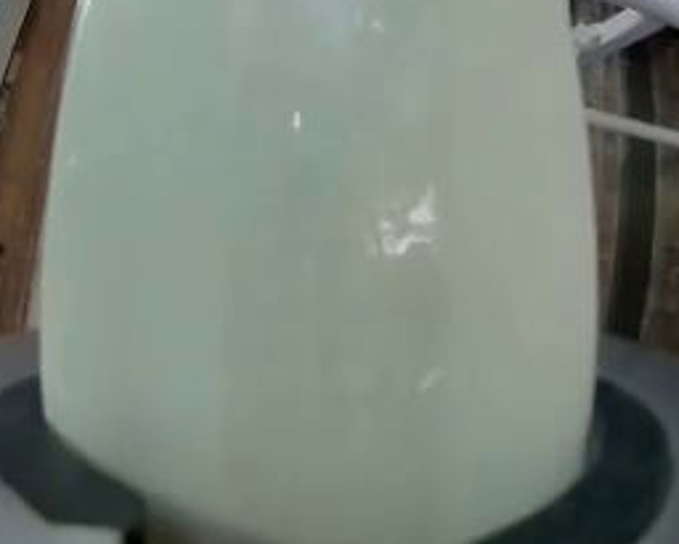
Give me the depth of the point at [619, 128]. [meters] About 0.702 meters
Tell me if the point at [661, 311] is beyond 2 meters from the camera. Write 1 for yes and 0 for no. 0
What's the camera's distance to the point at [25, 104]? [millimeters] About 610 millimeters
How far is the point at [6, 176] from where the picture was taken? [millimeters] About 634 millimeters
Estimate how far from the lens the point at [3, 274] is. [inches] About 26.5 inches
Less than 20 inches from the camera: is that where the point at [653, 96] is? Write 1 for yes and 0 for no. 0
